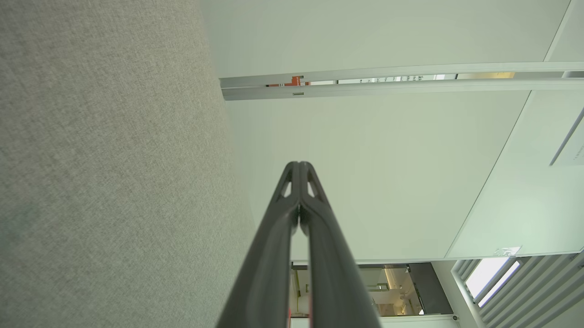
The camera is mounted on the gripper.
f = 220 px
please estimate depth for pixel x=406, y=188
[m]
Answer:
0.910 meters
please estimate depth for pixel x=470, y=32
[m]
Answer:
0.596 meters
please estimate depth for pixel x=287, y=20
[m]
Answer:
0.607 meters
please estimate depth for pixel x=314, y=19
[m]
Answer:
0.604 meters
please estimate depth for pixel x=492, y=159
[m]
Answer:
0.815 meters
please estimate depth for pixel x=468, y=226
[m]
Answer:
1.014 meters
